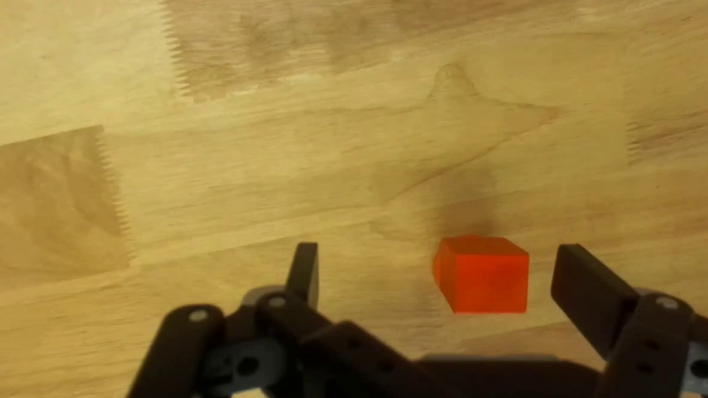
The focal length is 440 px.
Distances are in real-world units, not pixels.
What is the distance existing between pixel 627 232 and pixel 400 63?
5.89 inches

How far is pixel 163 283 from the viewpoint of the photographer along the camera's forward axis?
23.8cm

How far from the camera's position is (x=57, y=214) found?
233 mm

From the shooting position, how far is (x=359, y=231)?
0.234 m

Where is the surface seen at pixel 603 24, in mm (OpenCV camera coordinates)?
(124, -86, 220)

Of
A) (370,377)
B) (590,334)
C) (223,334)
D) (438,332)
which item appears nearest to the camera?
(370,377)

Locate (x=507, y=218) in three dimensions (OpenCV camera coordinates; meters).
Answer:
(0.081, 0.010, 0.233)

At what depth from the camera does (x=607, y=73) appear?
223mm

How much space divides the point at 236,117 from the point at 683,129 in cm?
22.9

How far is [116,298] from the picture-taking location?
239 millimetres

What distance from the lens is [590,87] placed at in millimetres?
224

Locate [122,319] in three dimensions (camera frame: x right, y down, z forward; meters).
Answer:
(-0.127, 0.066, 0.241)

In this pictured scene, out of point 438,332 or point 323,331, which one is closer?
point 323,331

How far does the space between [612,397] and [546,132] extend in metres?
0.176

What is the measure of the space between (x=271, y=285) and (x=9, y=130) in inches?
6.14

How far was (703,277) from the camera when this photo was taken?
0.238 meters

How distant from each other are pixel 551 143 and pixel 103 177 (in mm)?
233

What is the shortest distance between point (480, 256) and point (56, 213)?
0.710 feet

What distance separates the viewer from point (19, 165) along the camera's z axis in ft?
0.752

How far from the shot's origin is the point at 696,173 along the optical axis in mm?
230

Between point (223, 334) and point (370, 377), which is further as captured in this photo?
point (223, 334)

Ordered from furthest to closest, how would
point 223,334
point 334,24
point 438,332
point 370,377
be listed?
point 438,332 → point 334,24 → point 223,334 → point 370,377
